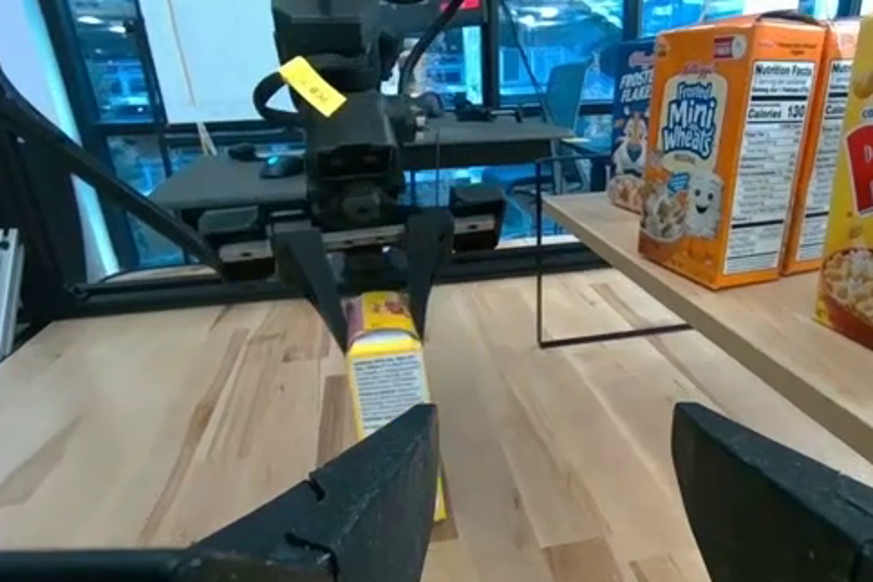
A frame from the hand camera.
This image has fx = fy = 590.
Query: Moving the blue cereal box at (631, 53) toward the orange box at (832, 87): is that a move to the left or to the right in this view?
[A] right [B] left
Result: A
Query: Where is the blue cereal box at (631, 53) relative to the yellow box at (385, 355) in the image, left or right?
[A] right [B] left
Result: A
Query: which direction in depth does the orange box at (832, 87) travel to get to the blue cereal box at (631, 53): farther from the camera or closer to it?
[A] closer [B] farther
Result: B
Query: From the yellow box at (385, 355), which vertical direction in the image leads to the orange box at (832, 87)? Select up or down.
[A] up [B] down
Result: A
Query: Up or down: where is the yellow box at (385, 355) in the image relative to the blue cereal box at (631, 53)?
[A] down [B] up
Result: A
